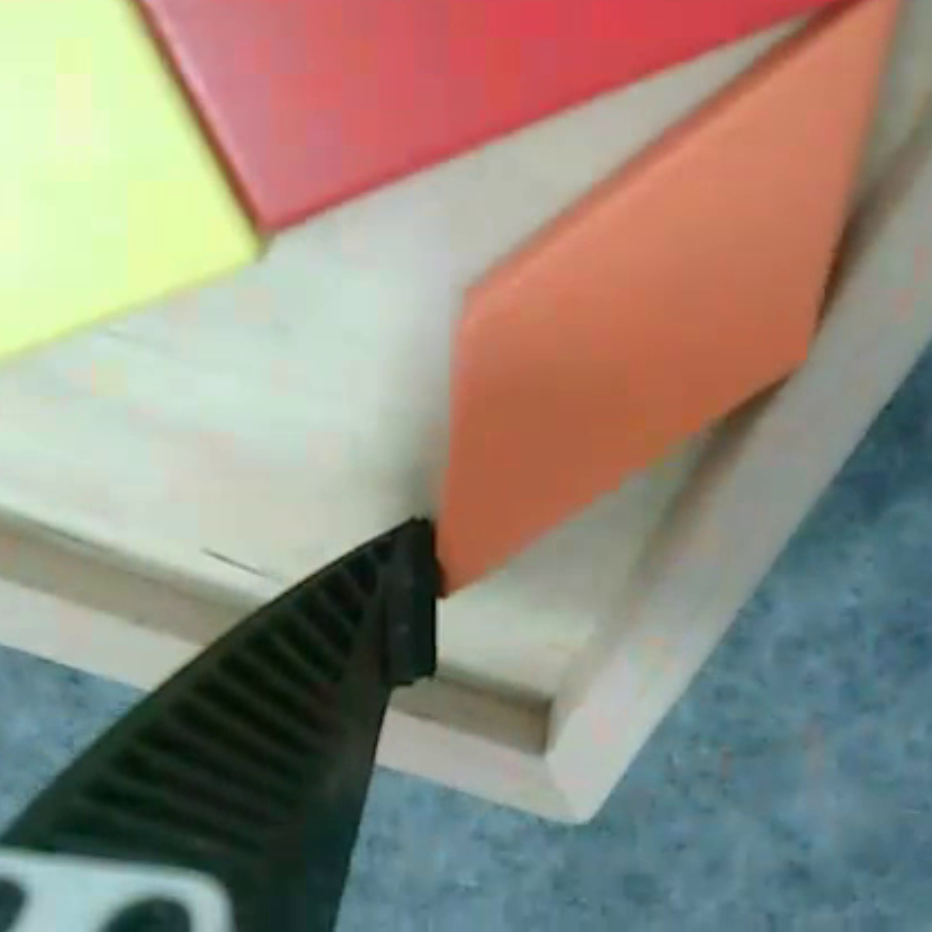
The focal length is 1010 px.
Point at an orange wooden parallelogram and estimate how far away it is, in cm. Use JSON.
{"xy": [653, 307], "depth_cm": 10.4}
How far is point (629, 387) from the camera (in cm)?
10.8
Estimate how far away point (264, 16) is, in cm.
9.2
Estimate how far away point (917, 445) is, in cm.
11.6
